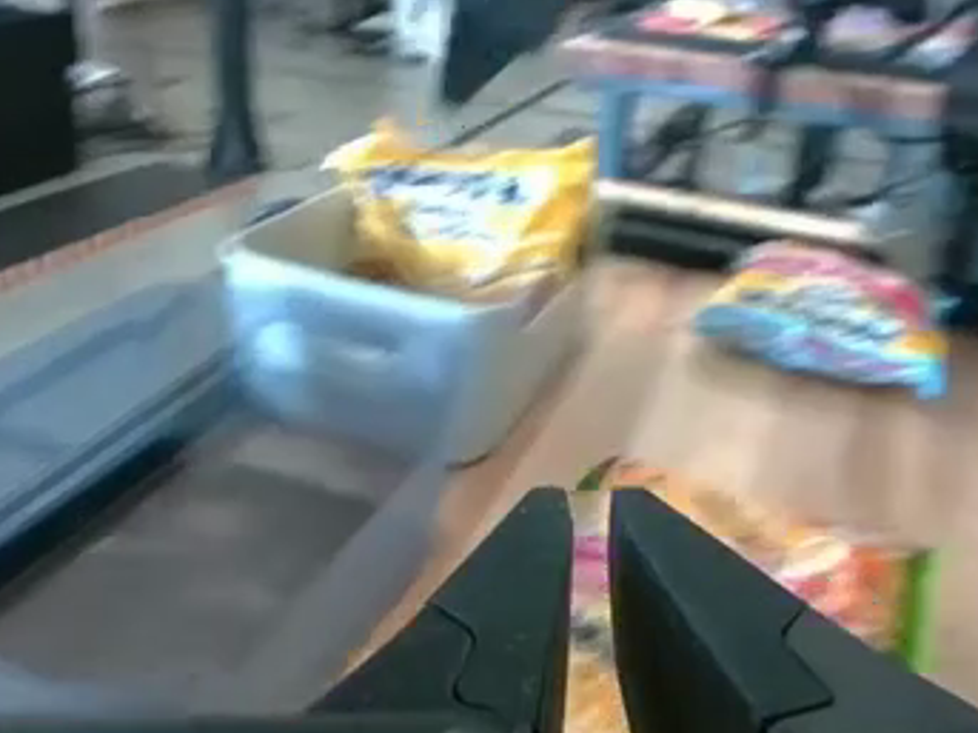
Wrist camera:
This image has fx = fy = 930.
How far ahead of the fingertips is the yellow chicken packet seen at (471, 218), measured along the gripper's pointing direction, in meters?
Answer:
That'd be 0.391 m.
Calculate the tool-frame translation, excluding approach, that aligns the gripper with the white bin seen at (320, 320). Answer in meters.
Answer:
To line the gripper up with the white bin seen at (320, 320) in its own frame, it should move 0.090 m left and 0.053 m down.
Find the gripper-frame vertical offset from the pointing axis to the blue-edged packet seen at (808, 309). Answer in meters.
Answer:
The up/down offset of the blue-edged packet seen at (808, 309) from the tool axis, in the gripper's own frame, is 0.090 m down.
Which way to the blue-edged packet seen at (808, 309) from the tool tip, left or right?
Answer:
Hmm, right.
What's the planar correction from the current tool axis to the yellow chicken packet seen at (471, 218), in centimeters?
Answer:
It's 3.4 cm left and 3.5 cm down in the gripper's frame.
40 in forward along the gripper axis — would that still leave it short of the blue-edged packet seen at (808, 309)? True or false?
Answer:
False.
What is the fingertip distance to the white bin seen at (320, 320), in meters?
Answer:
It measures 0.284 m.
